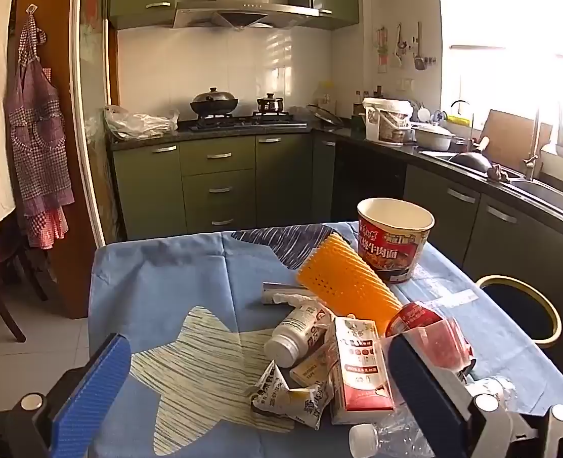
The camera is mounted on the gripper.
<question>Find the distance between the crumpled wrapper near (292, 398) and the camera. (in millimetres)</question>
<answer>The camera is 254 millimetres from the crumpled wrapper near (292, 398).</answer>
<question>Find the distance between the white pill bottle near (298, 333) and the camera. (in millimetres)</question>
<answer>The camera is 327 millimetres from the white pill bottle near (298, 333).</answer>
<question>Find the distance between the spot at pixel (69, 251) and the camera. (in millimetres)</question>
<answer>The camera is 1189 millimetres from the spot at pixel (69, 251).</answer>
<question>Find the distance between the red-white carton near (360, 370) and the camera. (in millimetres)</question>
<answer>The camera is 275 millimetres from the red-white carton near (360, 370).</answer>
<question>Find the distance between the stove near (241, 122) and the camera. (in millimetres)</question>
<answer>The camera is 1965 millimetres from the stove near (241, 122).</answer>
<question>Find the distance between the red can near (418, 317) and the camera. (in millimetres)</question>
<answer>The camera is 327 millimetres from the red can near (418, 317).</answer>
